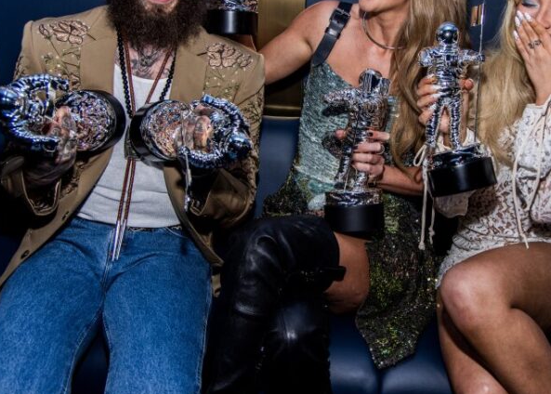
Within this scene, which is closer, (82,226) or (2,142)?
(82,226)

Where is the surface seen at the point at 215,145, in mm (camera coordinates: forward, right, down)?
(1547, -141, -123)

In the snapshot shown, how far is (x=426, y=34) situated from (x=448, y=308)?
0.81 metres

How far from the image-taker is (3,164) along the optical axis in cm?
167

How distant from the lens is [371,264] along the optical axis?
69.3 inches

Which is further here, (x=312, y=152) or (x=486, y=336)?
(x=312, y=152)

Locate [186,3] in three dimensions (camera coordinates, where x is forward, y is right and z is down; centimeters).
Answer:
(183, -25, -55)

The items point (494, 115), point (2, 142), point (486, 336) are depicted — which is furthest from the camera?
point (2, 142)

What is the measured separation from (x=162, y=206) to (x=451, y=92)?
2.76 feet

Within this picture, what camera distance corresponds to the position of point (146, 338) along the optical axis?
1.53 metres

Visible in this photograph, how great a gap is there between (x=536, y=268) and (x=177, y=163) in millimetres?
940

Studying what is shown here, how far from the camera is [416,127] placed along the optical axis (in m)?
1.85

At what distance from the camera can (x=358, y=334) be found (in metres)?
1.74

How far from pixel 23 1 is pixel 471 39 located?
164cm

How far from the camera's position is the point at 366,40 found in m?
1.98

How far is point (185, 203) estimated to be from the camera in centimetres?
167

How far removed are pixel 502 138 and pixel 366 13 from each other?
23.3 inches

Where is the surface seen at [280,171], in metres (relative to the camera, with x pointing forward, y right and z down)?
(2.21, 0.02, -0.09)

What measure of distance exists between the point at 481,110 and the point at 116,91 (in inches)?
40.6

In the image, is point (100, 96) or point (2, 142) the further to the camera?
point (2, 142)

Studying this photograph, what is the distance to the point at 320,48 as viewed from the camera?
6.56 ft

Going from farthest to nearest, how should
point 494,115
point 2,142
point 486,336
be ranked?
1. point 2,142
2. point 494,115
3. point 486,336

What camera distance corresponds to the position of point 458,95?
62.7 inches
